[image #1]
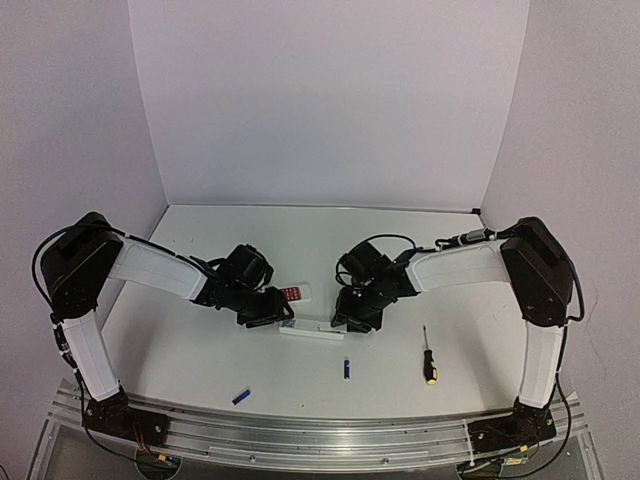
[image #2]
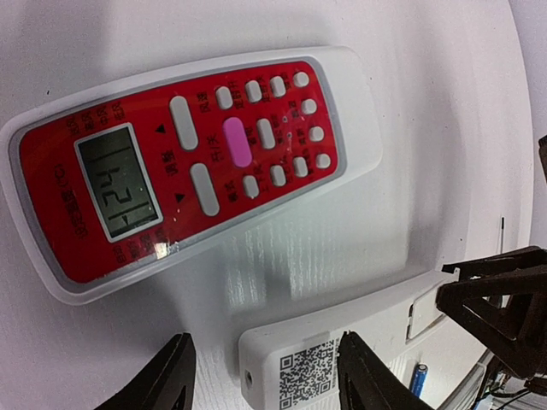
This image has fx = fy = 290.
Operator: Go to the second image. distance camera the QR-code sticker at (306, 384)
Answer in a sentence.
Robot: Measured from the camera, the QR-code sticker at (306, 384) is 0.096 m away.
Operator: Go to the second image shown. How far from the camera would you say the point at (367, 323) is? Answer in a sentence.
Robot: As far as I can tell, the point at (367, 323) is 0.111 m from the camera.
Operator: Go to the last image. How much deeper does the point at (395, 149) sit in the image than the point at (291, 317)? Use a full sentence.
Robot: The distance from the camera to the point at (395, 149) minus the distance to the point at (291, 317) comes out to 0.028 m.
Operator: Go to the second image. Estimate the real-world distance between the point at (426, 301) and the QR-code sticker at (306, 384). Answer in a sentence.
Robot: The QR-code sticker at (306, 384) lies at a distance from the point at (426, 301) of about 0.087 m.
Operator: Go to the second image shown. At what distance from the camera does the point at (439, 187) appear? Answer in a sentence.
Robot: The camera is separated from the point at (439, 187) by 0.175 m.
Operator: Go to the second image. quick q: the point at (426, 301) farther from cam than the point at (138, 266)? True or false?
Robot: True
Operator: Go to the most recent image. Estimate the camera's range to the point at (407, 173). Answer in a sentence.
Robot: Along the camera's viewing axis, the point at (407, 173) is 0.153 m out.
